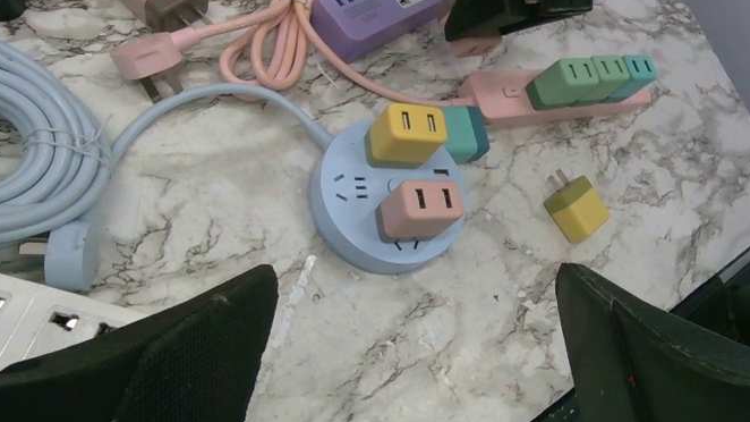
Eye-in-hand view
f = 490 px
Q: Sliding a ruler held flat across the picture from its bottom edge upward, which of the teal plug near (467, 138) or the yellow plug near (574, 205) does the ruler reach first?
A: the yellow plug
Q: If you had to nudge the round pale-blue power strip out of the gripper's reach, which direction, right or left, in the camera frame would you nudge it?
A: left
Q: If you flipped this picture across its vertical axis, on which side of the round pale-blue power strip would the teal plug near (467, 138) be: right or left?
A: left
